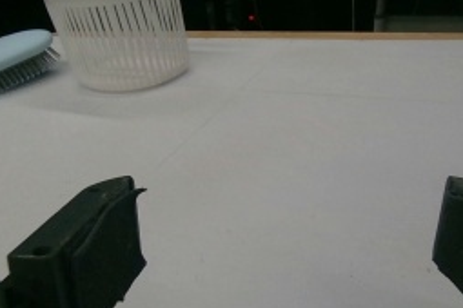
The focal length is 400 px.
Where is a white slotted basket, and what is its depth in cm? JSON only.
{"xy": [113, 9], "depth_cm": 33.2}
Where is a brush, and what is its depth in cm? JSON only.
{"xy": [6, 62], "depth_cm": 41.1}
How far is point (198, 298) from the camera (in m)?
0.18
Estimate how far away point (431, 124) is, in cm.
27.2
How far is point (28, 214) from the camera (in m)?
0.24
